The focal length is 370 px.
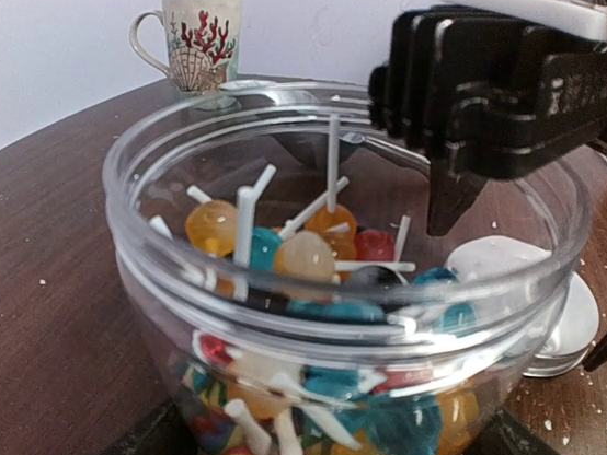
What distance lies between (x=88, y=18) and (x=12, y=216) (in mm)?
378

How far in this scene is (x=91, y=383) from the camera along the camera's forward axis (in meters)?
0.120

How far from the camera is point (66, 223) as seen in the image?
0.212 meters

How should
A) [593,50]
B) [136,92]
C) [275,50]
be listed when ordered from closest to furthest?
[593,50] < [136,92] < [275,50]

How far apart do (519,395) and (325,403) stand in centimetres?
10.4

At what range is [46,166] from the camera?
0.291 m

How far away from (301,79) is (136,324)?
1.899ft

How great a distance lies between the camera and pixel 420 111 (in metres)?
0.055

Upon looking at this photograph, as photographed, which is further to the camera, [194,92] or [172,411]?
[194,92]

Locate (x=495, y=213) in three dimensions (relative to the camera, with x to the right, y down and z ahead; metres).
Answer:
(0.133, -0.010, 0.232)

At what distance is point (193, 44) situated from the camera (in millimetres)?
348

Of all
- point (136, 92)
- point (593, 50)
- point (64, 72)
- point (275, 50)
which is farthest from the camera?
point (275, 50)

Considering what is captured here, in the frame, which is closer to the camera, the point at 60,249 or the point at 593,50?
the point at 593,50

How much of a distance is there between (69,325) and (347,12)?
23.74 inches

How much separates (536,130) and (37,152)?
43.1cm

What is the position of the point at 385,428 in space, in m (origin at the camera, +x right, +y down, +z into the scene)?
(0.014, 0.037, 0.059)

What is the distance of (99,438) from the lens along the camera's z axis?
102 millimetres

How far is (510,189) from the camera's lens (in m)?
0.263

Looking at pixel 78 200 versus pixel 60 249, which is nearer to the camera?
pixel 60 249

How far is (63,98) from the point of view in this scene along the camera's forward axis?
43.4 centimetres

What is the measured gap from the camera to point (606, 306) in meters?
0.152

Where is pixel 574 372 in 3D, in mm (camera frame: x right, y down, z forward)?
(117, 64, 121)
